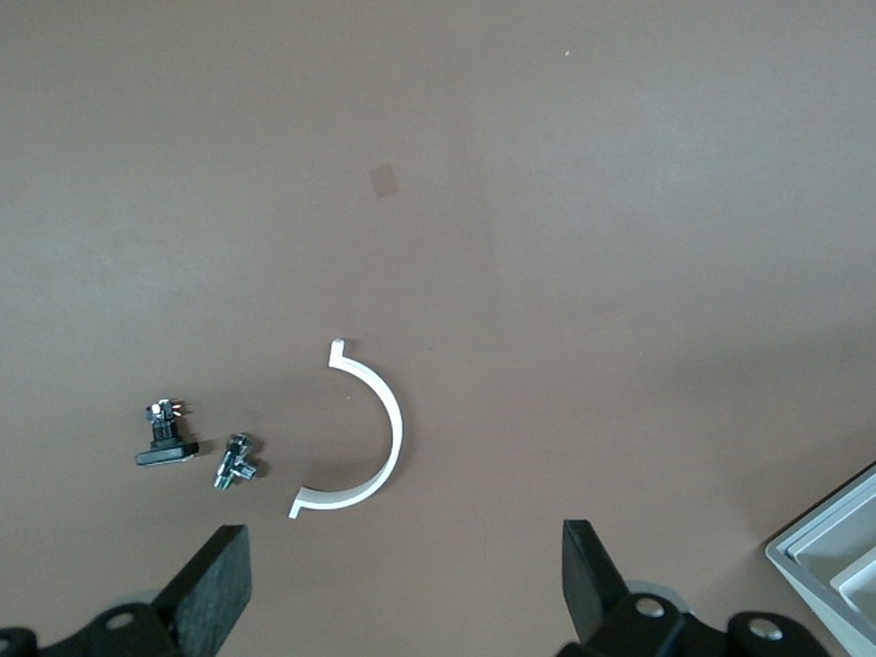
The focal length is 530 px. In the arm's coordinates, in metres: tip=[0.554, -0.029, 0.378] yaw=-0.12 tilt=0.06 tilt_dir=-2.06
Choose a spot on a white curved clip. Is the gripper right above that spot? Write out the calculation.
White curved clip: pixel (308, 498)
Going straight down, the gripper lands at: (440, 342)
Offset right in the image ≈ -0.142 m
Offset up in the image ≈ -0.161 m
Image right, in the arm's axes = (cos(yaw), sin(yaw)) = (cos(-0.12), sin(-0.12)) = (0.993, -0.120)
Image up, in the arm's axes = (-sin(yaw), cos(yaw)) = (0.120, 0.993)
Move = offset right · image right + offset up · image up = -0.142 · (0.993, -0.120) + (-0.161) · (0.120, 0.993) = (-0.160, -0.143) m
Goal = tip + move = (0.554, -0.029) + (-0.160, -0.143) = (0.394, -0.172) m
Distance to move = √((-0.160)² + (-0.143)²) = 0.215 m
Lined up (within 0.02 m)? 0.215 ≥ 0.02, so no
